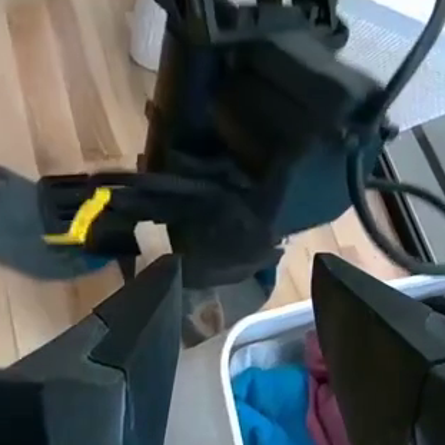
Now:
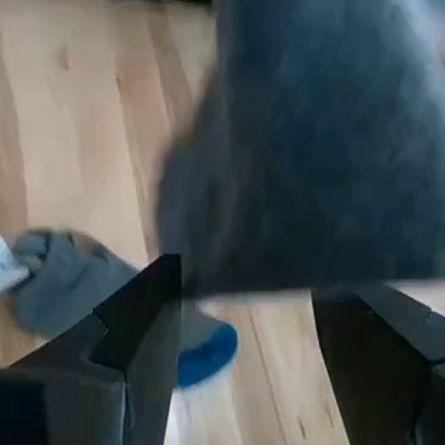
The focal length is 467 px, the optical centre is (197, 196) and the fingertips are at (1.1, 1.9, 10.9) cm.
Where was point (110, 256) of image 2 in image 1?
[11, 175]
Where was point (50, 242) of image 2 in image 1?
out of view
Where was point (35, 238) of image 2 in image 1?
out of view
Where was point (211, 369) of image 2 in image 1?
[98, 262]
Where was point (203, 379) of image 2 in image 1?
[92, 270]
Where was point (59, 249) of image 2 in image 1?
out of view
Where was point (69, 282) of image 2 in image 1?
out of view
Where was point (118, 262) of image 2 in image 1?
[18, 179]
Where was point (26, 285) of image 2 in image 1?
out of view
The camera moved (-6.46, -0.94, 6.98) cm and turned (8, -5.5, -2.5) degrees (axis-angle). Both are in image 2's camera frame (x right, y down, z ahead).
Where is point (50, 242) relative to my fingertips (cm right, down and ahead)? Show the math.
Same point in image 1: out of view, so can't triangulate
Depth: about 32.7 cm
Right of the camera = (x - centre x) * depth / focal length = (50 - 197) * 32.7 / 467 = -10.3 cm
Down from the camera = (y - centre y) * depth / focal length = (242 - 196) * 32.7 / 467 = 3.2 cm
From the fingertips = (right, down, depth) - fingertips = (-10.3, 3.2, 32.7) - (1.1, 1.9, 10.9) = (-11.4, 1.3, 21.8) cm
Is that point where the fingertips would close? no
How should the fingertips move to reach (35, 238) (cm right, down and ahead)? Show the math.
Same point in image 1: out of view, so can't triangulate
Depth: about 33.3 cm
Right of the camera = (x - centre x) * depth / focal length = (35 - 197) * 33.3 / 467 = -11.6 cm
Down from the camera = (y - centre y) * depth / focal length = (238 - 196) * 33.3 / 467 = 3.0 cm
From the fingertips = (right, down, depth) - fingertips = (-11.6, 3.0, 33.3) - (1.1, 1.9, 10.9) = (-12.7, 1.1, 22.4) cm
Is that point where the fingertips would close? no
